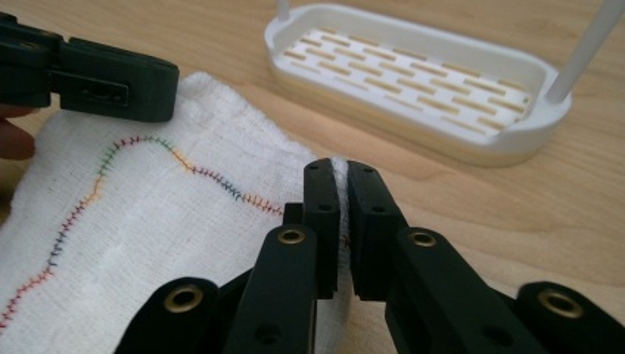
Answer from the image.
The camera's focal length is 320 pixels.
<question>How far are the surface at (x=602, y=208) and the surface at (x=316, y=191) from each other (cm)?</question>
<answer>13.4 cm</answer>
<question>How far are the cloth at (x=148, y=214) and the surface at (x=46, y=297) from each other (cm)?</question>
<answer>3.9 cm</answer>
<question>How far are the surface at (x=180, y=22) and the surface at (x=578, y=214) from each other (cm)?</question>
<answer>29.6 cm</answer>
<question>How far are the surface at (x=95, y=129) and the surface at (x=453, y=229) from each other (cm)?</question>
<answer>15.6 cm</answer>
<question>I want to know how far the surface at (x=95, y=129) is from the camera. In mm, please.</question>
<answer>132 mm</answer>
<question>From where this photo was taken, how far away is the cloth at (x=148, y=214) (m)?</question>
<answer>0.118 m</answer>
